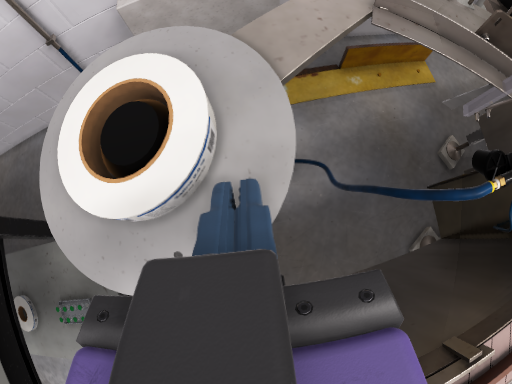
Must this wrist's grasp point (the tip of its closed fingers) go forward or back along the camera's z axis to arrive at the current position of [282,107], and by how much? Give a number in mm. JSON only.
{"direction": "forward", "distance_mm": 39}

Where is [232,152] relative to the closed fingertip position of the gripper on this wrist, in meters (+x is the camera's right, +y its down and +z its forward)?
(-0.007, -0.034, 0.035)

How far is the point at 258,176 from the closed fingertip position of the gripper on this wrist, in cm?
3.7

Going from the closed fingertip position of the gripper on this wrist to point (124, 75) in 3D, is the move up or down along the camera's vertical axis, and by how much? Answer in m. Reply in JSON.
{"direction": "up", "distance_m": 0.096}

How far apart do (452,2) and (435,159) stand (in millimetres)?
1099

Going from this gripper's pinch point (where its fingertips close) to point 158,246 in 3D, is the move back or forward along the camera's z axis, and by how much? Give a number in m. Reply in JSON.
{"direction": "forward", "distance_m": 0.027}

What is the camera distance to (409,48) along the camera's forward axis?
1.060 meters

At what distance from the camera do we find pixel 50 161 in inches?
7.91

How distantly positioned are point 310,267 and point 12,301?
1055 millimetres

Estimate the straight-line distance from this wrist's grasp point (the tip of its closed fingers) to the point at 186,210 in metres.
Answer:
0.052

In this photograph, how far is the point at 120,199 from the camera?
159mm

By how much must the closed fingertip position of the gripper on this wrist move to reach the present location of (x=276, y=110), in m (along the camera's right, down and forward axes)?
(0.026, -0.068, 0.039)

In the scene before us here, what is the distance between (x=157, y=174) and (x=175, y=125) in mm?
35

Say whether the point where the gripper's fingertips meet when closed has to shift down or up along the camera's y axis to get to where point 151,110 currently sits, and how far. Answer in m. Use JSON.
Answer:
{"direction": "up", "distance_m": 0.065}

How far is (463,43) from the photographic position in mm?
206

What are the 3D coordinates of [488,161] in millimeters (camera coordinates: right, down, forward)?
(404, -53, 327)

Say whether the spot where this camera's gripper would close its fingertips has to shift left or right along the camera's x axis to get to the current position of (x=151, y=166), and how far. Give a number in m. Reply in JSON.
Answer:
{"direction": "left", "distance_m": 0.058}

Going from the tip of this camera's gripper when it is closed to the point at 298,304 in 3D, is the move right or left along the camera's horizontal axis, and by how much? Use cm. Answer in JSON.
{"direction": "right", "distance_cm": 2.2}

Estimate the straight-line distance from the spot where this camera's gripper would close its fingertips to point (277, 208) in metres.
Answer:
0.038

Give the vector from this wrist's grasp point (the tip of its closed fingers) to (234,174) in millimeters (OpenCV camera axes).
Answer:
(-5, -18, 32)
